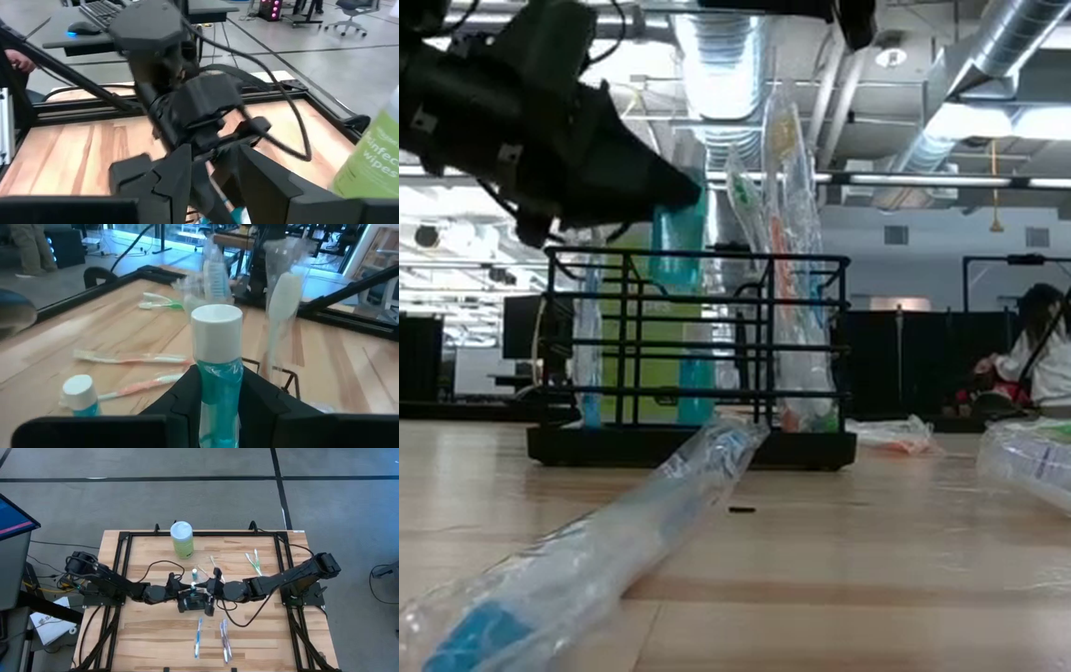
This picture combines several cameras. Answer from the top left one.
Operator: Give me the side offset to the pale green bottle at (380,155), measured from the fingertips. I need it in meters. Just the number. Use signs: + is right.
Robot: 0.238
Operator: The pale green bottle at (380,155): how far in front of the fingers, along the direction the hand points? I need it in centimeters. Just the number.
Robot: 15.2
